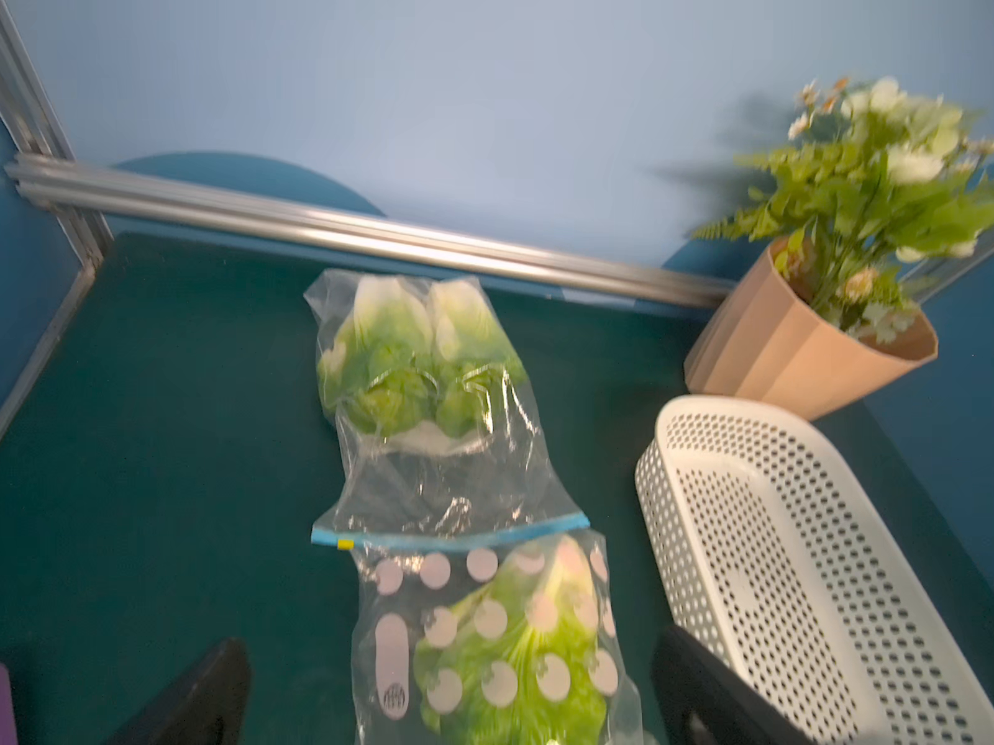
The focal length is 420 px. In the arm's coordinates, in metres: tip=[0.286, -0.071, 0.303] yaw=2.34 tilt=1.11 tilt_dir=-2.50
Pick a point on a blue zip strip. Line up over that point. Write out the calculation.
Blue zip strip: at (576, 521)
Where the gripper would land: (357, 704)
Offset right in the picture ≈ 0.190 m
Offset up in the picture ≈ 0.136 m
Picture right, in the arm's axes = (cos(yaw), sin(yaw)) = (cos(2.34), sin(2.34)) = (-0.696, 0.718)
Picture up, in the arm's axes = (-sin(yaw), cos(yaw)) = (-0.718, -0.696)
Move = offset right × picture right + offset up × picture up = 0.190 × (-0.696, 0.718) + 0.136 × (-0.718, -0.696) = (-0.230, 0.042) m
New position = tip + move = (0.286, -0.071) + (-0.230, 0.042) = (0.056, -0.029) m
Length of the move = √((-0.230)² + 0.042²) = 0.234 m
Lined up to begin with (within 0.02 m)? 0.234 ≥ 0.02, so no
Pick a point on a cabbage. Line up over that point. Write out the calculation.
Cabbage: at (551, 606)
Where the gripper would land: (357, 704)
Offset right in the picture ≈ 0.136 m
Offset up in the picture ≈ 0.056 m
Picture right, in the arm's axes = (cos(yaw), sin(yaw)) = (cos(2.34), sin(2.34)) = (-0.696, 0.718)
Picture up, in the arm's axes = (-sin(yaw), cos(yaw)) = (-0.718, -0.696)
Move = offset right × picture right + offset up × picture up = 0.136 × (-0.696, 0.718) + 0.056 × (-0.718, -0.696) = (-0.135, 0.059) m
New position = tip + move = (0.286, -0.071) + (-0.135, 0.059) = (0.151, -0.012) m
Length of the move = √((-0.135)² + 0.059²) = 0.147 m
Lined up to begin with (within 0.02 m)? 0.147 ≥ 0.02, so no
